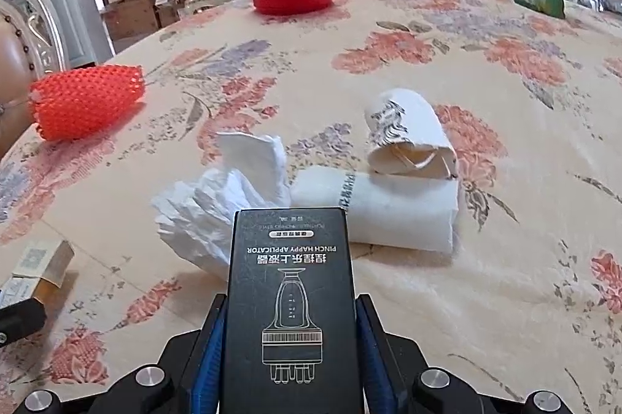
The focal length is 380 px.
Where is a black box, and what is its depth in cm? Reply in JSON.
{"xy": [290, 377], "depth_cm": 9.5}
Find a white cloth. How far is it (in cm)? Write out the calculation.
Position in the image: (389, 211)
Edges: (370, 243), (376, 174)
Span in the image = √((376 - 370)² + (243 - 174)²) = 69 px
Physical span ≈ 3.7 cm
Distance from the camera = focal length × physical span / span in the image = 380 × 3.7 / 69 = 20.4 cm
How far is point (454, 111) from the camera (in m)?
0.300
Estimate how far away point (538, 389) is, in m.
0.133
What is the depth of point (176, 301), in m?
0.194
